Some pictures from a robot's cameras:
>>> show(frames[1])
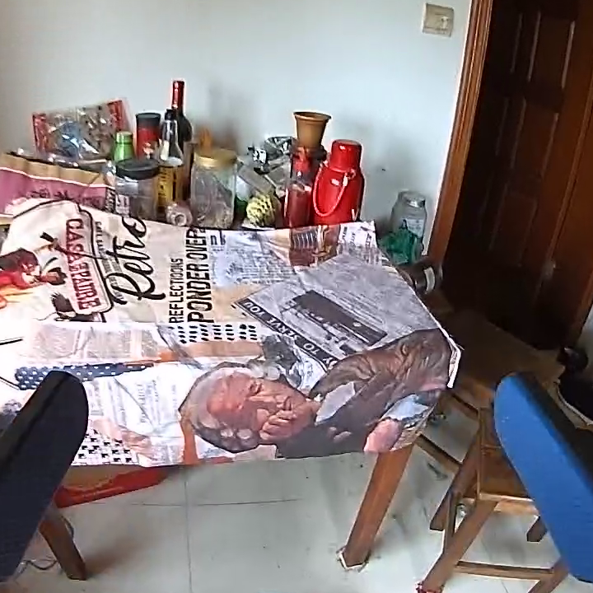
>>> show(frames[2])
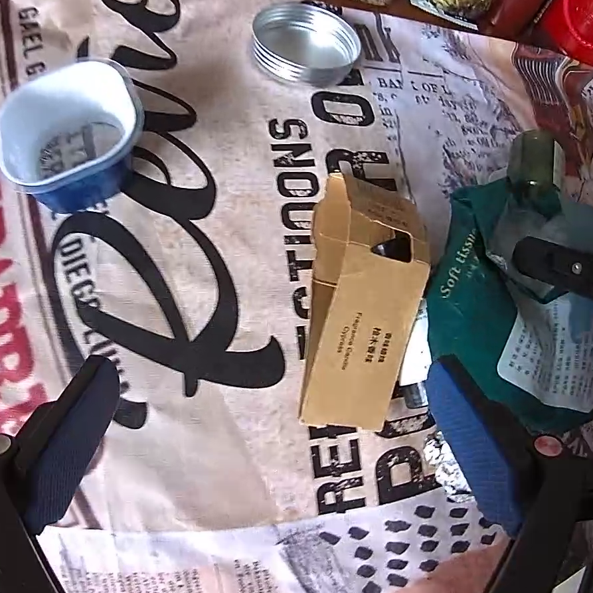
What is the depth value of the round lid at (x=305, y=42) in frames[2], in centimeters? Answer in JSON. {"estimate_cm": 24.0}
